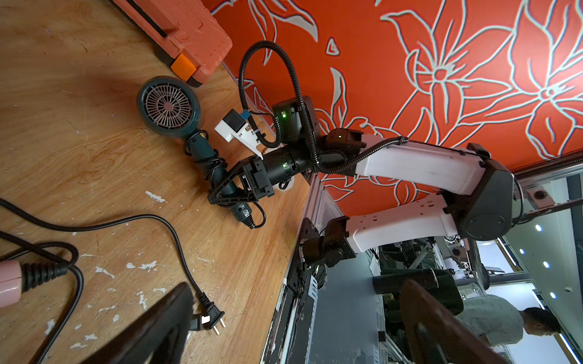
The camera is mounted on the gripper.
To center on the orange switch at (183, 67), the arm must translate left.
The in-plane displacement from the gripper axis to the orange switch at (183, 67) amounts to 8.5 inches to the left and 3.4 inches up.
